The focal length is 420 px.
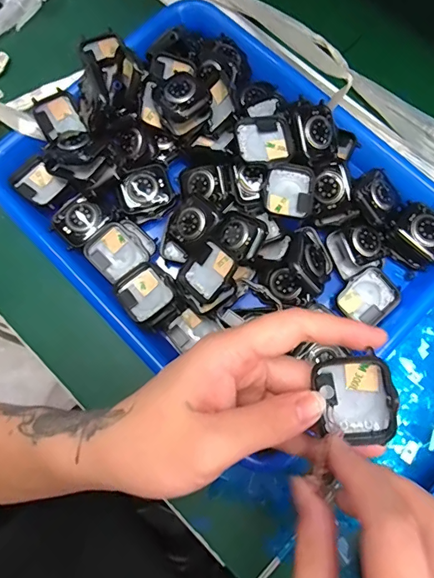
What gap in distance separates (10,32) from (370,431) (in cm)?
45.5

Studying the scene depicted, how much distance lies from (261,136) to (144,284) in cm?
14.5

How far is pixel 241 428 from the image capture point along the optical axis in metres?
0.20

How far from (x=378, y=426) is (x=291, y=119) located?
0.23 m

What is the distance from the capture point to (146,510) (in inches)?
14.74

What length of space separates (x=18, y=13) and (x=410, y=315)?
0.44 m

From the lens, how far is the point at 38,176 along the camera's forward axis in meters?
0.35

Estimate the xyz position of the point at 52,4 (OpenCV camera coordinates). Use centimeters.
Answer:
(-15.5, -26.9, 39.4)

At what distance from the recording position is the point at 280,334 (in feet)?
0.67

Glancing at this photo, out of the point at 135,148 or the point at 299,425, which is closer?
the point at 299,425

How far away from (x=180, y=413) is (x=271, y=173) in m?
0.20

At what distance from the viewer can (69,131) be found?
351 mm

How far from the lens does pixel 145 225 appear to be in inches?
13.72

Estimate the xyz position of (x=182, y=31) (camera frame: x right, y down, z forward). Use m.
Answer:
(-0.028, -0.208, 0.334)

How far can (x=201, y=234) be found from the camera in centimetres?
32.1

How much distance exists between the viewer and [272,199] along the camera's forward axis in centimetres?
32.1

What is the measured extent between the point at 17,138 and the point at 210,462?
0.30m

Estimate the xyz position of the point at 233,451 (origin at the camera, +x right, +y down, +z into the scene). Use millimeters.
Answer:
(8, 72, 194)

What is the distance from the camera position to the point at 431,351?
1.049 ft

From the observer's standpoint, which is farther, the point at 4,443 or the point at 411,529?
the point at 4,443

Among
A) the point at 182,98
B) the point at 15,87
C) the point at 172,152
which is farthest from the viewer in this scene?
the point at 15,87

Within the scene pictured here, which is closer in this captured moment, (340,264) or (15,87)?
(340,264)

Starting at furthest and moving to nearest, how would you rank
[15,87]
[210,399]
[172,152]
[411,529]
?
1. [15,87]
2. [172,152]
3. [210,399]
4. [411,529]
